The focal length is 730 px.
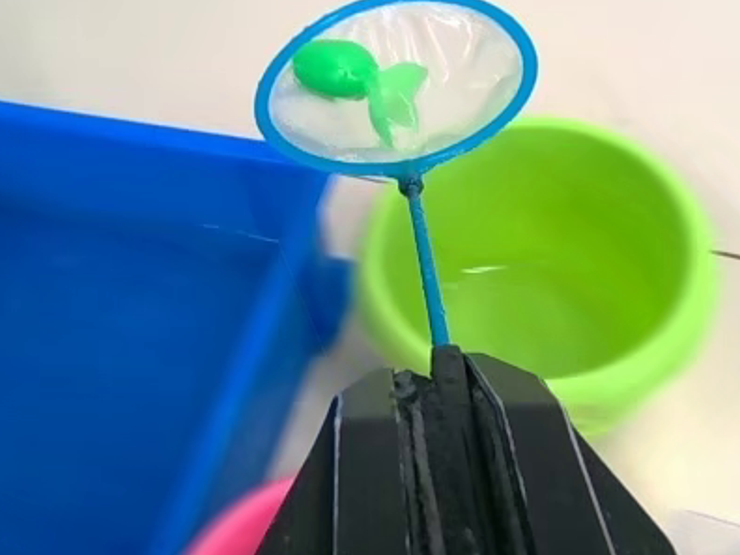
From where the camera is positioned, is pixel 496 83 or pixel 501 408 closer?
pixel 501 408

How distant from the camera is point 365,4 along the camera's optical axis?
8.21 inches

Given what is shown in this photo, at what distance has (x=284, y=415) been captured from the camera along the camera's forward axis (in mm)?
272

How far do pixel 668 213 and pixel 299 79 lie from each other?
12.5 cm

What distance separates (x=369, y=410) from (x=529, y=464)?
0.058ft

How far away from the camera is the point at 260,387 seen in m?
0.24

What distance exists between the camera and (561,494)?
62 millimetres

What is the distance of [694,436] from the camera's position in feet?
0.87

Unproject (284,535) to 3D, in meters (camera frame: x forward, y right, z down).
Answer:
(0.063, -0.008, 0.023)

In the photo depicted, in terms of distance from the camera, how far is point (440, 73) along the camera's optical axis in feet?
0.66

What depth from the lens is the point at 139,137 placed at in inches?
11.57

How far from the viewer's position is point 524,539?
2.35 inches

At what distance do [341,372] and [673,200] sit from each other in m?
0.14

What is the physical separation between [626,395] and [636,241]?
73 millimetres

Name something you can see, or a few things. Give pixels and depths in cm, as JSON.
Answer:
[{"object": "green fish", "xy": [341, 64], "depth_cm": 20.7}]

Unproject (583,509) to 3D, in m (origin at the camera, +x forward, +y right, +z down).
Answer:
(0.061, 0.018, 0.020)

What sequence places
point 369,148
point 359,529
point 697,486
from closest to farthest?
point 359,529
point 369,148
point 697,486

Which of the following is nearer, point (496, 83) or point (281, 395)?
point (496, 83)
